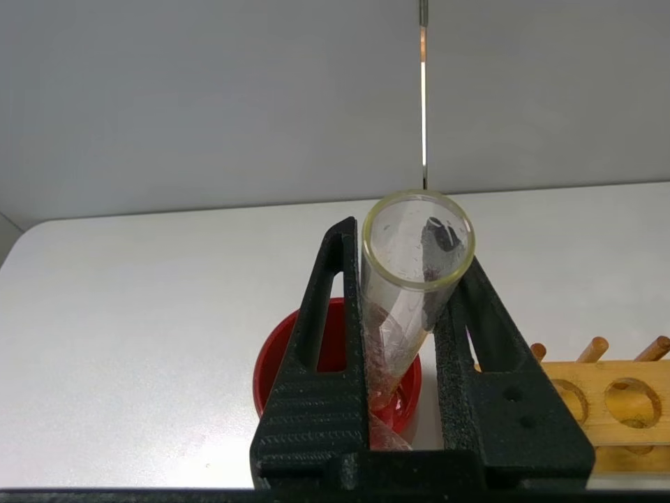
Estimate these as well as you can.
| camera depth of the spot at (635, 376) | 0.195 metres |
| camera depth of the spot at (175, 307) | 0.374 metres |
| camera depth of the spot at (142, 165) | 0.387 metres |
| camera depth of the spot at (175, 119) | 0.343 metres |
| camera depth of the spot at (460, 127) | 0.329 metres |
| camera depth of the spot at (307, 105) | 0.323 metres |
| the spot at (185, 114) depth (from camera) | 0.339 metres |
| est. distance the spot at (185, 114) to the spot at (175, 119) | 0.011 metres |
